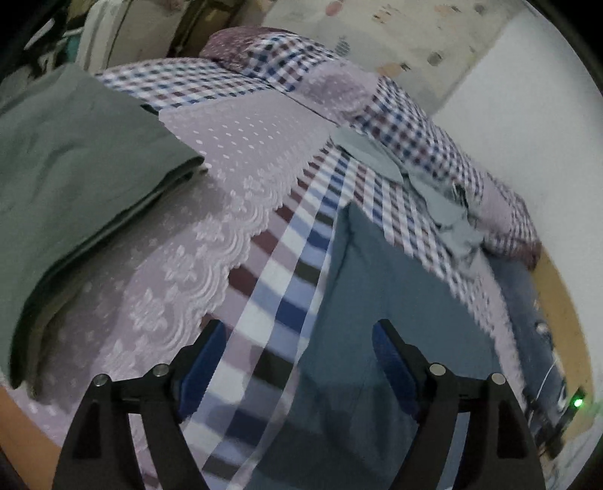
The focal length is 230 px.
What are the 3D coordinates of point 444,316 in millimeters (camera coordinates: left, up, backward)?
(-203, -76, -267)

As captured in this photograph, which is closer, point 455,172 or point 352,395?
point 352,395

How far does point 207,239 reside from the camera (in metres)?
0.171

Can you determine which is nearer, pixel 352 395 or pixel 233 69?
pixel 352 395

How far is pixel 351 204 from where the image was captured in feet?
0.960

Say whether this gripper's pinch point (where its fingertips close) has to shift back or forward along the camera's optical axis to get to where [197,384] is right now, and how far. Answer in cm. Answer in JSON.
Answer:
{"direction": "back", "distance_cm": 5.5}

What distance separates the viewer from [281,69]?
56.6 cm

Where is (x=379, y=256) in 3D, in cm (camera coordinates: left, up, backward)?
(-9.4, 0.5, -25.3)

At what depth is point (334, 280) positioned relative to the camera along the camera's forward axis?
8.15 inches

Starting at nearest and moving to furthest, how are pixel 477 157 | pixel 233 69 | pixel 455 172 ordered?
pixel 233 69 → pixel 455 172 → pixel 477 157

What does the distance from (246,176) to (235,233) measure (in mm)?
85

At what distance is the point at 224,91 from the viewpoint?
403 mm

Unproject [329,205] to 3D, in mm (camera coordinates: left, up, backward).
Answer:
(-45, 76, -311)

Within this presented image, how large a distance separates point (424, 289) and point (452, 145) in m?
0.869

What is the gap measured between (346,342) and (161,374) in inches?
5.22

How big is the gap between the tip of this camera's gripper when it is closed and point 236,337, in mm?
49

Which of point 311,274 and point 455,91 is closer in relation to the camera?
point 311,274

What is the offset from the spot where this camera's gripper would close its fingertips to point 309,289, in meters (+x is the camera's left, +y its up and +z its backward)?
(-0.012, 0.010, -0.074)

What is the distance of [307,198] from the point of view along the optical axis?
29.1 cm

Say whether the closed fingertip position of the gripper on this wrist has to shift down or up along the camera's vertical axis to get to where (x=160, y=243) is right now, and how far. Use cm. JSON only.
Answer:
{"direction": "up", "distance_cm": 4.8}

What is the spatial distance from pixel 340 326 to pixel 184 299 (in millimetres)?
115

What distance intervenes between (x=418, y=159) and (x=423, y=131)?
0.114 meters

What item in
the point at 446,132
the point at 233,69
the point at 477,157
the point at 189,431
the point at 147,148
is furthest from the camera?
the point at 477,157

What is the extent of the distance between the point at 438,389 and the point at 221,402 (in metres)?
0.126

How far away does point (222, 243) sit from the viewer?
0.177 metres

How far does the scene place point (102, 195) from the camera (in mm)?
109

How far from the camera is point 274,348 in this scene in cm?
15.9
